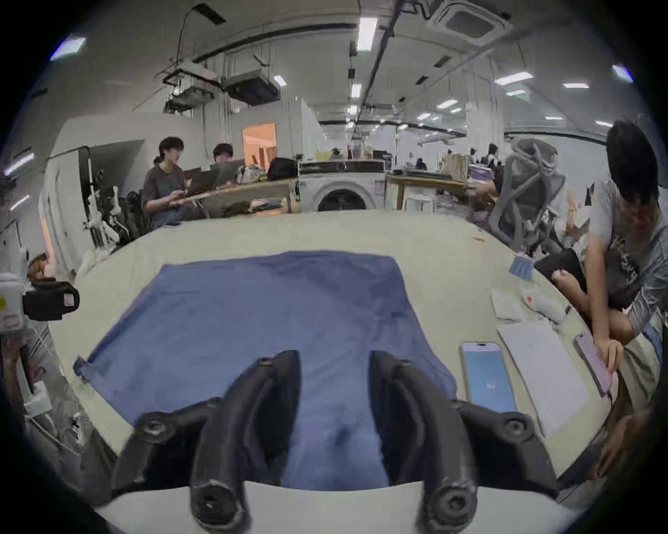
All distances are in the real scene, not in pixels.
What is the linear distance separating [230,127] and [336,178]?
19.798 ft

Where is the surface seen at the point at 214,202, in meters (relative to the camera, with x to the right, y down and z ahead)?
(-0.937, -0.511, 1.325)

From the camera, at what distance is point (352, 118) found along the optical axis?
20.527ft

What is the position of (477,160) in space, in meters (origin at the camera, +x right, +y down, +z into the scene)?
(3.626, -2.707, 3.641)

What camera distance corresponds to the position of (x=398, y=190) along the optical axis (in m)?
1.29

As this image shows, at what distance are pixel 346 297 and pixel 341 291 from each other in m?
0.02

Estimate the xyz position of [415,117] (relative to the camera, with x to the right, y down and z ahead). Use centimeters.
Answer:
(331.9, -607.5, 607.7)

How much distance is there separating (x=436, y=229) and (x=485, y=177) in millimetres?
1290

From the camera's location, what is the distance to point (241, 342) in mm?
266

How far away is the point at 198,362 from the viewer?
224 mm

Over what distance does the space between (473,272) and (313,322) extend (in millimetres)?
414

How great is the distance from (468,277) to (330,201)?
3.560 feet

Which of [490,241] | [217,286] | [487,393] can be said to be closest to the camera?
[487,393]

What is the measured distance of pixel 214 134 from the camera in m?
4.25

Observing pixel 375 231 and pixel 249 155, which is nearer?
pixel 375 231

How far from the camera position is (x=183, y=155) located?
12.536 feet

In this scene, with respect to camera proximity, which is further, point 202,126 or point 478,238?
point 202,126

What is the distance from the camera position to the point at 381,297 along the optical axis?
34.0cm

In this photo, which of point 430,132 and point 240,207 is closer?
point 240,207

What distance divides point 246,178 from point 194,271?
1064 mm

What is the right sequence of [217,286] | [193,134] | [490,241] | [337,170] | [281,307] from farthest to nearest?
[193,134], [337,170], [490,241], [217,286], [281,307]

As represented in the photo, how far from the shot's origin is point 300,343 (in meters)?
0.27

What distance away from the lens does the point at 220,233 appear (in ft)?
2.59
